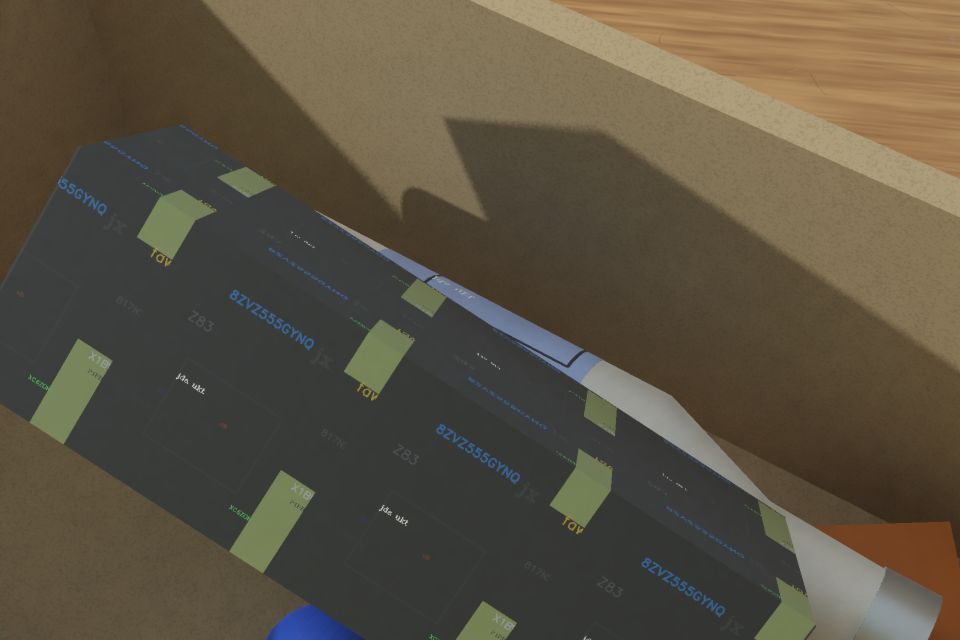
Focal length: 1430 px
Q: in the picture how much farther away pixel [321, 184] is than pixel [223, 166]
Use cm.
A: 13.9 cm
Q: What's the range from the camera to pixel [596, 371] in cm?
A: 41.4 cm
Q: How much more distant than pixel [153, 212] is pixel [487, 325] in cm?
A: 6.7 cm
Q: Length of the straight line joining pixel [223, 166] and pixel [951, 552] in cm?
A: 24.4 cm
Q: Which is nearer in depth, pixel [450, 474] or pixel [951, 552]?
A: Pixel [450, 474]
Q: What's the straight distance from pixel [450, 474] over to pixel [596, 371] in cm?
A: 10.2 cm
